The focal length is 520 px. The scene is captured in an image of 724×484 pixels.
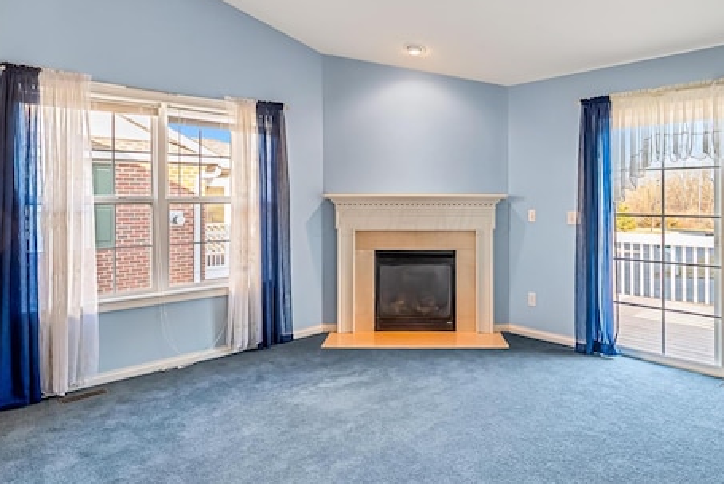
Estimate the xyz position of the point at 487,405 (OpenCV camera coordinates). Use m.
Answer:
(0.83, 1.06, 3.37)

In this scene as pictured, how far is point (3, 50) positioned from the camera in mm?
3530

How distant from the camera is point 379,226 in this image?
513 centimetres

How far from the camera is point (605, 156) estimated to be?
427cm

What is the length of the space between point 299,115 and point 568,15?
2.62 meters

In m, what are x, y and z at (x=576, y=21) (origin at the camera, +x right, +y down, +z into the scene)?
(1.54, -1.58, 3.50)

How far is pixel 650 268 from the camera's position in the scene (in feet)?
13.9

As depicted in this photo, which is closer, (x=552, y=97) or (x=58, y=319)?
(x=58, y=319)

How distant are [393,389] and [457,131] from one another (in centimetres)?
268

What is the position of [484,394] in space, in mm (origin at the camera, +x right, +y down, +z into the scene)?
(859, 1049, 3569)

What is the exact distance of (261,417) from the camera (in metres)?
3.31

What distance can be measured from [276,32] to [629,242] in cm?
373

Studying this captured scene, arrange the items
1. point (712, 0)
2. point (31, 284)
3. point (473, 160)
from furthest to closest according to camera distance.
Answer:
point (473, 160) → point (31, 284) → point (712, 0)

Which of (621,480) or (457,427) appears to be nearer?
(621,480)

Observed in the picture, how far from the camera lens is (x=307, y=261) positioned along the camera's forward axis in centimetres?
521

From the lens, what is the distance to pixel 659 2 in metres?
3.07

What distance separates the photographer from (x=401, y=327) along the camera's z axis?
5.23 meters

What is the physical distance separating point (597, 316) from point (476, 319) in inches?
46.5

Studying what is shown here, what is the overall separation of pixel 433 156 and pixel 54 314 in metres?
3.41

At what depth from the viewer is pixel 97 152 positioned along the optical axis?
161 inches

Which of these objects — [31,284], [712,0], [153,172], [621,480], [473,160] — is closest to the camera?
[621,480]

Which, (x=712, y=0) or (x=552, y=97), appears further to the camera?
(x=552, y=97)

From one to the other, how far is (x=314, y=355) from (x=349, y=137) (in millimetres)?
2143
